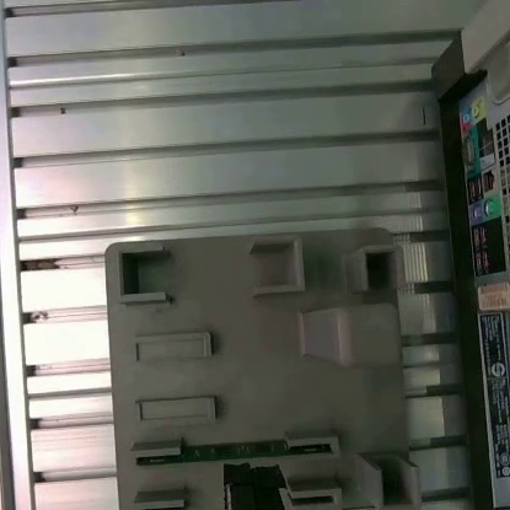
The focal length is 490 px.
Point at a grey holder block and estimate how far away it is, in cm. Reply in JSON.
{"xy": [388, 479], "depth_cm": 34.4}
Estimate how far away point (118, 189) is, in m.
0.371
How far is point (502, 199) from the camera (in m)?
0.317
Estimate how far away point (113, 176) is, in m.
0.372
